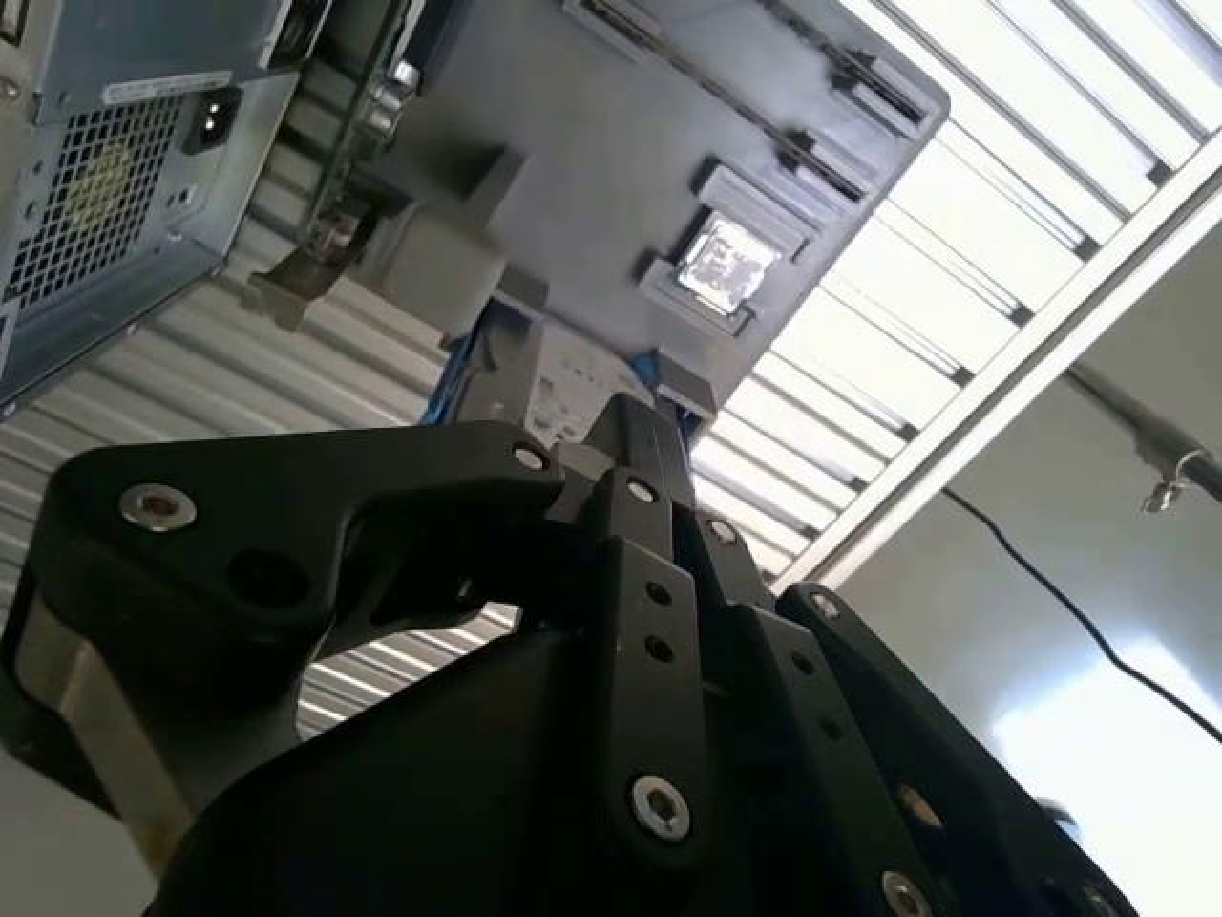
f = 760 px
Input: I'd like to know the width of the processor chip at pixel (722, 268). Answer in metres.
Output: About 0.035 m
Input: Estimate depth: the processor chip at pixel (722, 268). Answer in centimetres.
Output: About 33.6 cm
